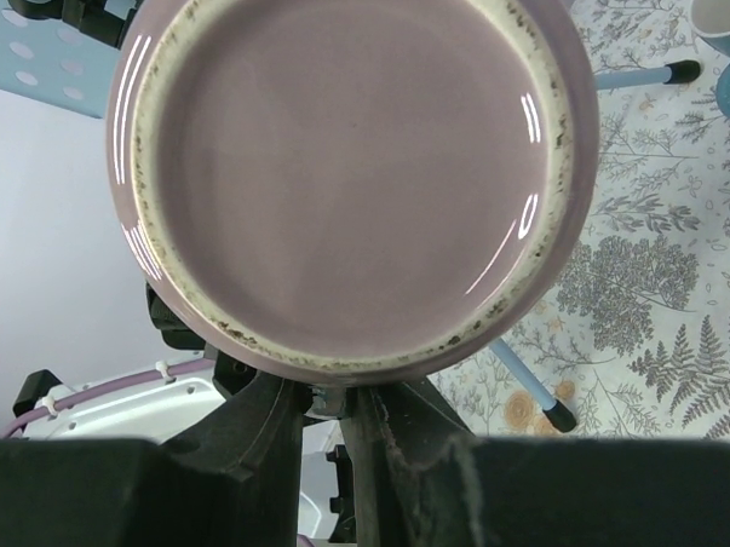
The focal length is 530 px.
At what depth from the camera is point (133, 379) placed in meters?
0.36

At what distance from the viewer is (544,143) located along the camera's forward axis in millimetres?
87

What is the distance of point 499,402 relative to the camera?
21.51 inches

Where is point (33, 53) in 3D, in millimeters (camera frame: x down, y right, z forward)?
(-203, -306, 463)

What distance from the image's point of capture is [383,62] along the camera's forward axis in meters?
0.09

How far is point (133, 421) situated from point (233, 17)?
12.95 inches

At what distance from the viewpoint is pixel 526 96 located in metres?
0.09

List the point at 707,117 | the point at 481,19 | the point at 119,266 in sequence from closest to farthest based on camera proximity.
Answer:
the point at 481,19 < the point at 707,117 < the point at 119,266

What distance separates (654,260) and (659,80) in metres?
0.16

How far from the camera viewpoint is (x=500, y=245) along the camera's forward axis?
0.09m

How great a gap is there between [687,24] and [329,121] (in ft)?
1.83

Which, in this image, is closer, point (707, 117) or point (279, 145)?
point (279, 145)

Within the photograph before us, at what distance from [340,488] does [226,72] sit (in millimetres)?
435

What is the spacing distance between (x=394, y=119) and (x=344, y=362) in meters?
0.04

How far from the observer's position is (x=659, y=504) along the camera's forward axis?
0.03 m

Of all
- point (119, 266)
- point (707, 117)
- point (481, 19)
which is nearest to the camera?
point (481, 19)

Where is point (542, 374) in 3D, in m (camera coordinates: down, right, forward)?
(0.097, 0.169, 0.511)

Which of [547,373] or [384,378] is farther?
[547,373]

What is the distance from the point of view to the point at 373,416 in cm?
8.9

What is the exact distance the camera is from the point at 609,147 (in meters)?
0.54

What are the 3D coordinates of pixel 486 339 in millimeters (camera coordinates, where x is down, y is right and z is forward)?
(12, 22, 98)

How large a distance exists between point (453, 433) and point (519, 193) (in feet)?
0.14
